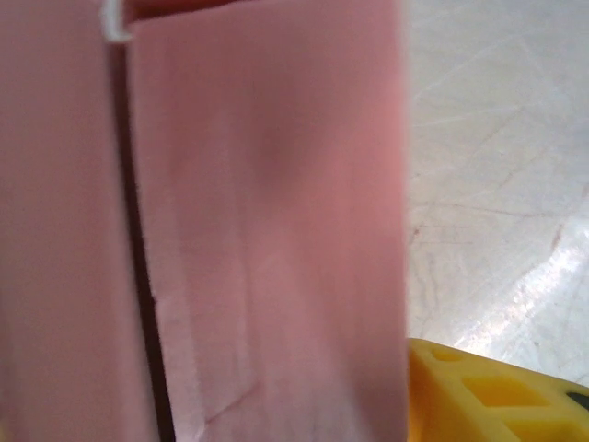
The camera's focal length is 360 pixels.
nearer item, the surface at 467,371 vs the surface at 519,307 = surface at 467,371
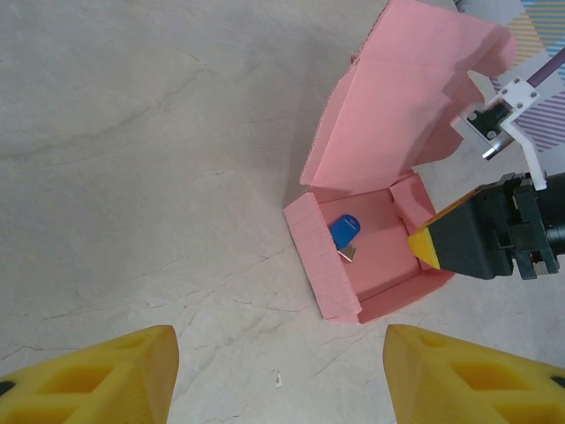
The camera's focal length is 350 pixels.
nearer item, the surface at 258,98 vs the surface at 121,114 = surface at 121,114
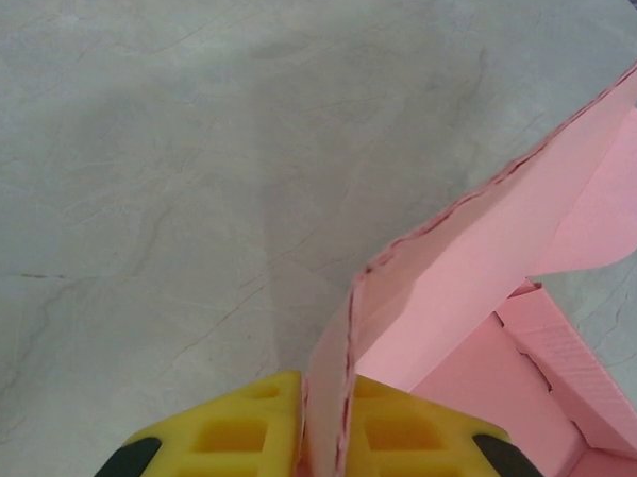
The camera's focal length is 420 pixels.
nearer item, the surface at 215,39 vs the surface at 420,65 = surface at 215,39
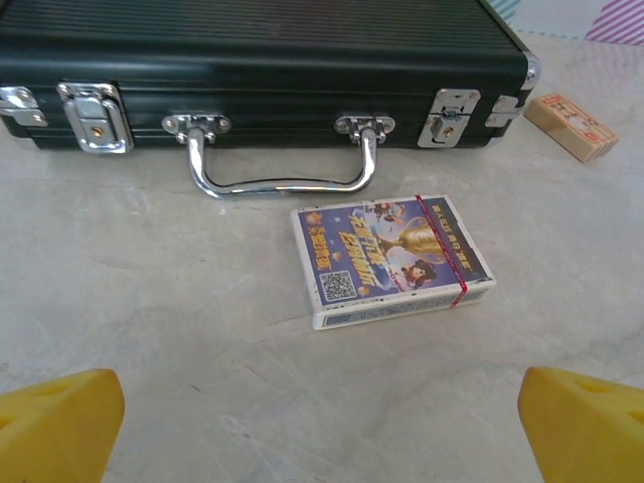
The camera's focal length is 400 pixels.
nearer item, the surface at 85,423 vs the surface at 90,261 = surface at 85,423
